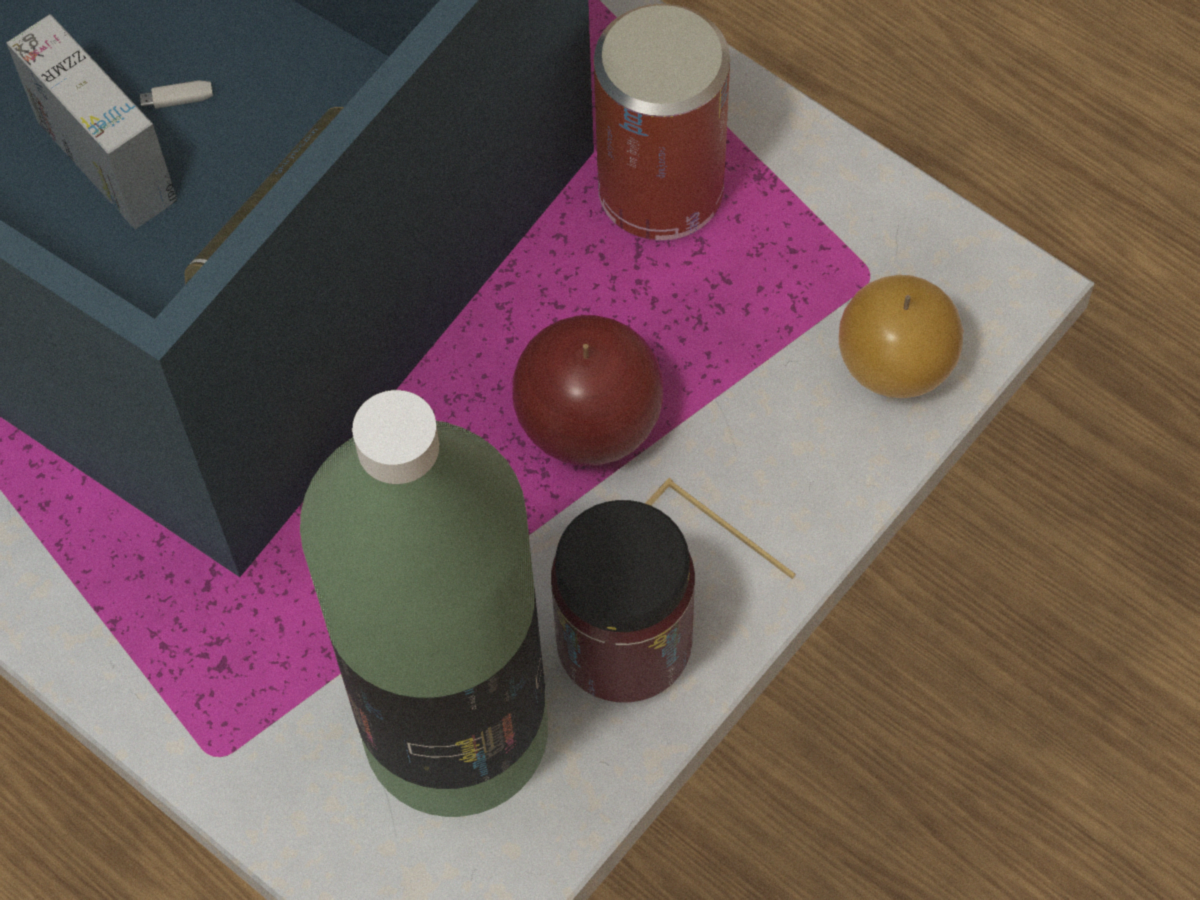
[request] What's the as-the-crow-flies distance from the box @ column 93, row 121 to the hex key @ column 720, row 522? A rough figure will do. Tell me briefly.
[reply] 37 cm or so.
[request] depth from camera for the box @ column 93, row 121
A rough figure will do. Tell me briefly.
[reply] 122 cm or so.
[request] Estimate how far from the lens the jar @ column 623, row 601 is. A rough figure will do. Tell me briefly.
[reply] Roughly 107 cm.
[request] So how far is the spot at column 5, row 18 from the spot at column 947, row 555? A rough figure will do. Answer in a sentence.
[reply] I'd say 105 cm.
